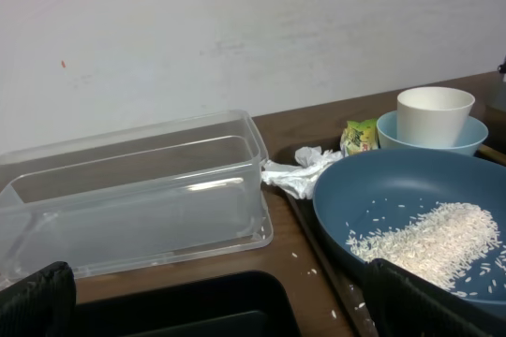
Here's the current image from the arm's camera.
The dark blue plate near (383,188) — depth in millimeters? No need to be exact. Just the number. 347
How far forward is the white cup near (435,112), measured from the fingertips along where the gripper points in millimeters? No need to be exact. Just the number. 254
Is the white cup near (435,112) to the gripper's left or to its right? right
Could you work out how far sideways the hand must move to line up with the dark blue plate near (383,188) in millimeters? No need to be exact. Just the number. Use signs: + is left. -192
